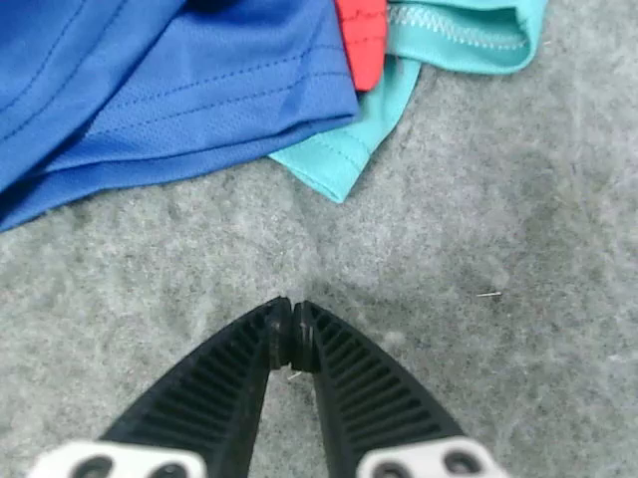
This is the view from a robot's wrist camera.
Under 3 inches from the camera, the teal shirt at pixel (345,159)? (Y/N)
N.
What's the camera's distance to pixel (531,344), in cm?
Approximately 14.0 centimetres.
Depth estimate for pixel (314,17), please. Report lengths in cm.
Pixel (314,17) sits about 13.8 centimetres away.
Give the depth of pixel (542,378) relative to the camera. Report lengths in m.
About 0.139 metres.
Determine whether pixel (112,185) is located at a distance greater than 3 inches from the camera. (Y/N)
Y.
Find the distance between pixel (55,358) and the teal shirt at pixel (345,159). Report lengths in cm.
It's about 10.2 centimetres.
